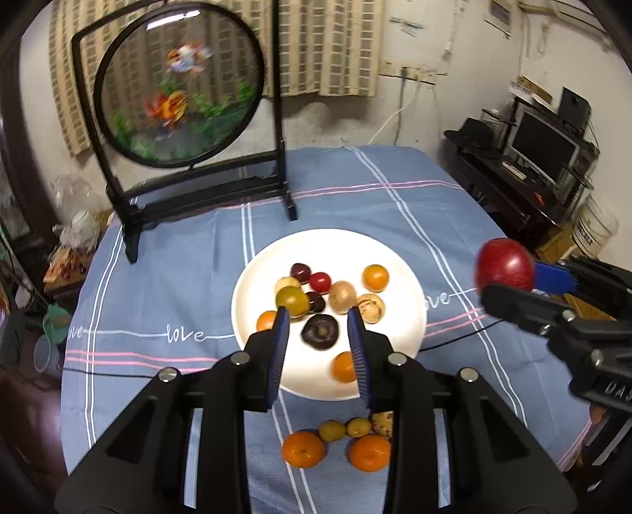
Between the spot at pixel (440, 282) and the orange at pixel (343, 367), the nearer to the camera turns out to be the orange at pixel (343, 367).
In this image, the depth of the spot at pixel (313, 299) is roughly 12.0in.
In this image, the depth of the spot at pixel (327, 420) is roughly 9.0in.
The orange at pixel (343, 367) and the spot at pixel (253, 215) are 13.1in apart.
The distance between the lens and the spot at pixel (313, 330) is 10.9in.
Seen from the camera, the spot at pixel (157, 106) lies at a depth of 10.8in.
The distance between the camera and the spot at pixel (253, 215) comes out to 18.2in.
